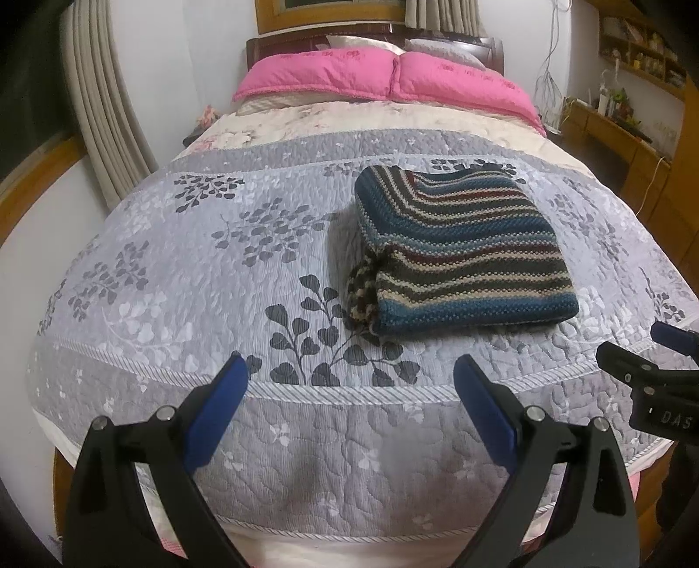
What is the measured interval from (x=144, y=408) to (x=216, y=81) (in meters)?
2.26

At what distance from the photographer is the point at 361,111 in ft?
2.53

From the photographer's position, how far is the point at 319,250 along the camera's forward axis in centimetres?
36.3

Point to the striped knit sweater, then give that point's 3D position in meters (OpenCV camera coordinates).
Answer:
(463, 254), at (0.121, -0.035, 0.270)

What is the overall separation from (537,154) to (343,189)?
0.69m

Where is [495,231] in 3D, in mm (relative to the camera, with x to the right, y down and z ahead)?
(164, -63, 271)

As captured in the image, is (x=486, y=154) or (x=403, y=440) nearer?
(x=403, y=440)

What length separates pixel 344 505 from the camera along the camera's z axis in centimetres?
17.8

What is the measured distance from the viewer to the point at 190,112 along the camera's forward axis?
1432 millimetres

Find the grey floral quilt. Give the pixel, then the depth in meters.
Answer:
[175,262], 0.351 meters

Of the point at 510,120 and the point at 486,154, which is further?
the point at 510,120

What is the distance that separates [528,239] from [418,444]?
0.809 ft

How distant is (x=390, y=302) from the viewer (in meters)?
0.23

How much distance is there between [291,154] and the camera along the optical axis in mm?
588

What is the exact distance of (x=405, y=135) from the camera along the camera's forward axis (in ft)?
1.93

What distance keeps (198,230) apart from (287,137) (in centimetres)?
41.2

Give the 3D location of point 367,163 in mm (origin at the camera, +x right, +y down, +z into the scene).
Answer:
(35, -262, 529)

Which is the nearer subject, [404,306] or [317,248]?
[404,306]

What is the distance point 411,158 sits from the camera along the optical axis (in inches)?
20.64
